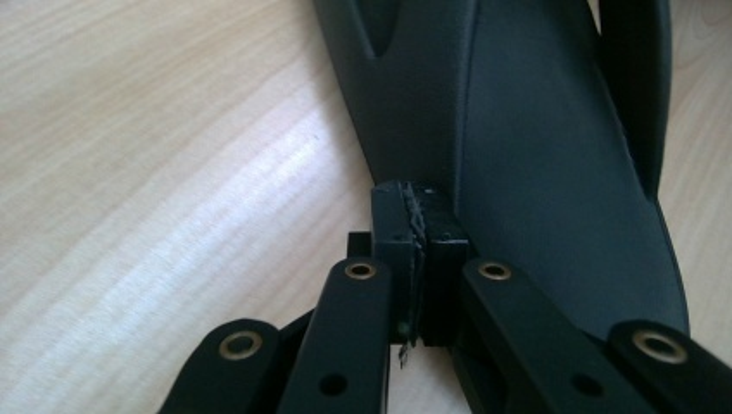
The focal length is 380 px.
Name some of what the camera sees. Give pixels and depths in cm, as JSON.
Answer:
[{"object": "flip-flop", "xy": [518, 130], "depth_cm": 14.4}]

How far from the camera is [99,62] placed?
0.122 meters

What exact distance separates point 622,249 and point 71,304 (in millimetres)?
182

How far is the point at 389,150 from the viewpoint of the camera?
0.109 m

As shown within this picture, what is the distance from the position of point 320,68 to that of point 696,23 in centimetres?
21.5

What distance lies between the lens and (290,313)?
0.379 feet

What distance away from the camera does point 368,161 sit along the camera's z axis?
134 millimetres

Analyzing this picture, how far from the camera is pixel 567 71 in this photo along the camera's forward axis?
0.526ft

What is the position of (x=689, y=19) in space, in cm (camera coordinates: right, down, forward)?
(17.8, -10.3, 20.5)

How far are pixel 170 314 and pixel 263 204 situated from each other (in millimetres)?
42

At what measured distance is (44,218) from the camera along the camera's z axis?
10.6 cm

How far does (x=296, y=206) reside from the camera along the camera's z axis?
0.125 meters

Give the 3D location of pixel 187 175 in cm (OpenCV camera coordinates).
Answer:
(-5.7, -1.0, 11.9)

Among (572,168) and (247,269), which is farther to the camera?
(572,168)

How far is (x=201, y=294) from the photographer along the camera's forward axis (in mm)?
111

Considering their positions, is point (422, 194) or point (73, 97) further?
point (73, 97)

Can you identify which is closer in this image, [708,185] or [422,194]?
[422,194]

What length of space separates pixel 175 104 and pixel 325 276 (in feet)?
0.250
